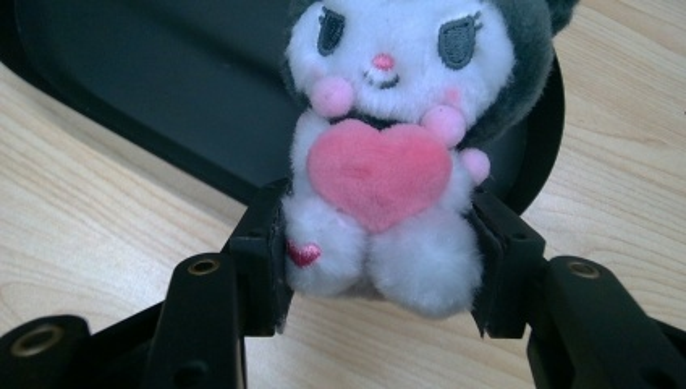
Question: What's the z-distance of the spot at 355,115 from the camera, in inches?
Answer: 3.0 inches

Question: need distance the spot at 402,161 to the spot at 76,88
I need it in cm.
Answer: 19.7 centimetres

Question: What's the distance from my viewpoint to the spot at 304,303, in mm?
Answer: 172 millimetres

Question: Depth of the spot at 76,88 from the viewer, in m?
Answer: 0.184 metres

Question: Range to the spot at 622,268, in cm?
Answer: 17.9 centimetres

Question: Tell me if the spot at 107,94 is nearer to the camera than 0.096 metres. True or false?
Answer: false

